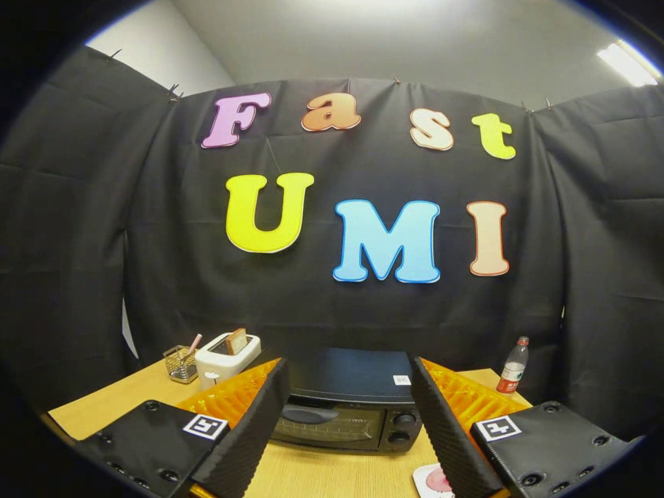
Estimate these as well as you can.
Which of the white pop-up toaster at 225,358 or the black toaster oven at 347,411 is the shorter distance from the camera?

Looks like the black toaster oven.

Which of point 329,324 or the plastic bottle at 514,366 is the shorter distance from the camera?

Looks like the plastic bottle at 514,366.

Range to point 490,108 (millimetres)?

I'd say 777 mm.

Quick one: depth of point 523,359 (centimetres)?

Somewhere near 44.3 cm.

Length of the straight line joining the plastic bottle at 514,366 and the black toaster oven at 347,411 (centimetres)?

Around 46.1 cm, point to point.

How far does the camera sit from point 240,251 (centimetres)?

81.0 cm from the camera.

